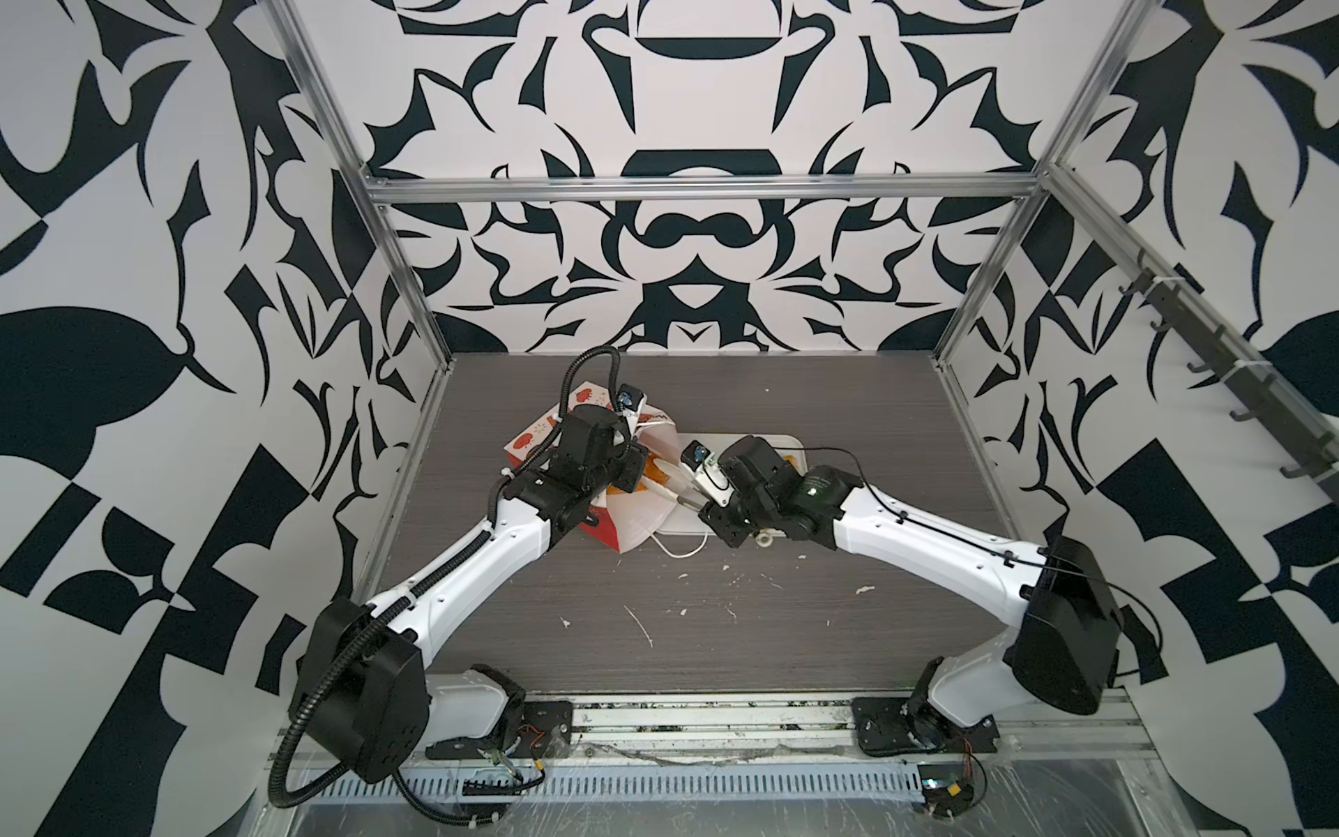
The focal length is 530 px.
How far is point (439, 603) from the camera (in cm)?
45.2
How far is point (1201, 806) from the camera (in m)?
0.673
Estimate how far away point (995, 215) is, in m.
1.009
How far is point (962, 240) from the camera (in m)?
1.049
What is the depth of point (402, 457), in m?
1.107
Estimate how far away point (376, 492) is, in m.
1.018
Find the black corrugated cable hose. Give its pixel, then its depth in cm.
(279, 767), 35.5 cm
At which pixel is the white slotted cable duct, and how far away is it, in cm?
(683, 780), 71.5 cm
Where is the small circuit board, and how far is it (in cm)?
(947, 790), 70.8 cm
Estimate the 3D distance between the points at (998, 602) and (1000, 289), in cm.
85.3
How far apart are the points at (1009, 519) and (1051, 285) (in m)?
0.440
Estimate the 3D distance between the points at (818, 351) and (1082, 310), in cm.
51.0
